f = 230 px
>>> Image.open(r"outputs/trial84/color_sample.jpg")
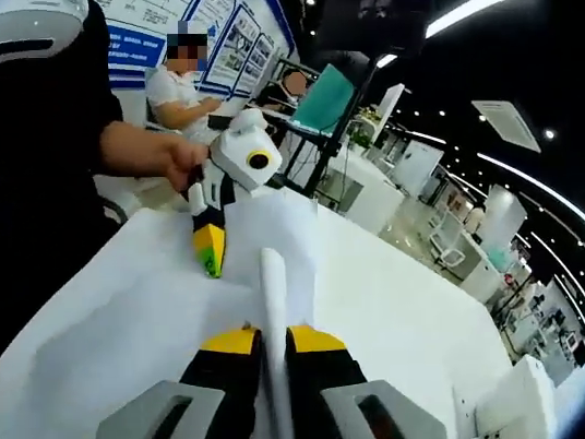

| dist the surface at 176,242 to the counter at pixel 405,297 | 45cm |
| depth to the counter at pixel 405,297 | 43cm |
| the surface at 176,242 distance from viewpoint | 26cm |
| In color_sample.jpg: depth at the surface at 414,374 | 26cm |
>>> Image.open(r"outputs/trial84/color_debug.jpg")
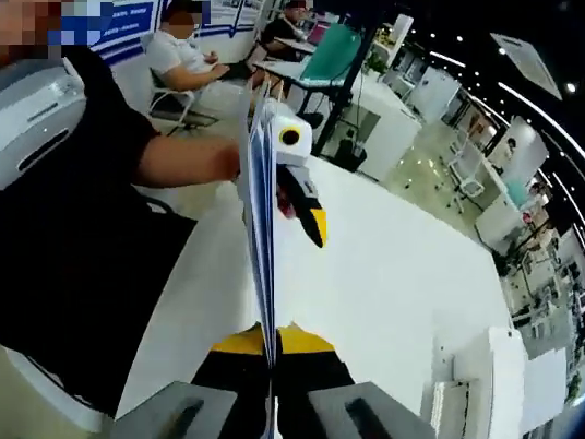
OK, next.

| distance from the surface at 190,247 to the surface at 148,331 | 16cm |
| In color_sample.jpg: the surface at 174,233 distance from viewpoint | 28cm |
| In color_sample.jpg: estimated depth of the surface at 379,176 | 202cm |
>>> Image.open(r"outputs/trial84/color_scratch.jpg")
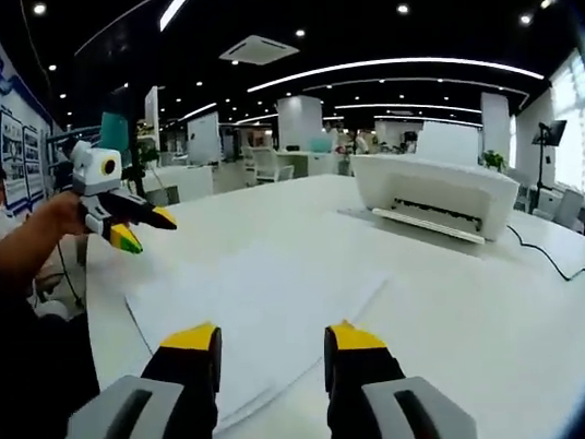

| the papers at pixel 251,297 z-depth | 26cm |
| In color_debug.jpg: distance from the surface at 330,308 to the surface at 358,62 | 83cm |
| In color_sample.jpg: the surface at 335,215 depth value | 60cm |
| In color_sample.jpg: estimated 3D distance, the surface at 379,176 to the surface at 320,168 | 133cm |
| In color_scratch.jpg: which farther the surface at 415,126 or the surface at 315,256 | the surface at 415,126 |
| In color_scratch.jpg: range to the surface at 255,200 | 72cm |
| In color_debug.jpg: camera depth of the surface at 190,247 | 36cm |
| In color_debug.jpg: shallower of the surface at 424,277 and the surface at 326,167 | the surface at 424,277 |
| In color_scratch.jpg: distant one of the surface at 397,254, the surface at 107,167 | the surface at 397,254 |
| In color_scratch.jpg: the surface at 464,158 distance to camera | 56cm |
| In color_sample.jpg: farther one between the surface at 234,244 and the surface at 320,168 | the surface at 320,168 |
